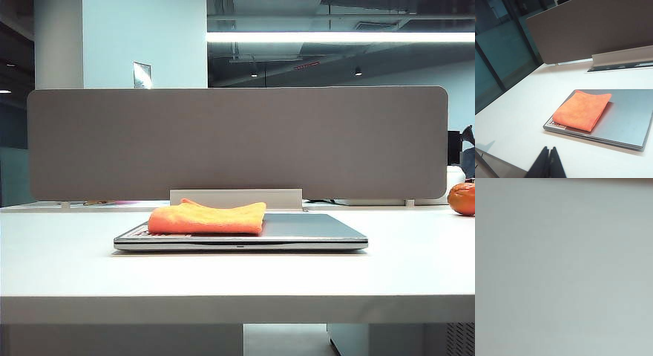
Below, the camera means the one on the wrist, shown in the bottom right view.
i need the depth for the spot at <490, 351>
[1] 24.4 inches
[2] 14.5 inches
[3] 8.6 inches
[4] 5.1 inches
[2] 14.5 inches
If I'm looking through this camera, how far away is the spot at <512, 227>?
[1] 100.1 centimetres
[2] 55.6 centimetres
[2] 55.6 centimetres
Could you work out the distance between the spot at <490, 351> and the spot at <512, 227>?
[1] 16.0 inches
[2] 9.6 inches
[2] 9.6 inches
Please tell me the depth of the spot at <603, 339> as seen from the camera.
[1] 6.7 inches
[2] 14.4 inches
[2] 14.4 inches
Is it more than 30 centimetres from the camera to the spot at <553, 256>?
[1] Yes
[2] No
[1] Yes
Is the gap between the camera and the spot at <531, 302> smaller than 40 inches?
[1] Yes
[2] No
[1] Yes
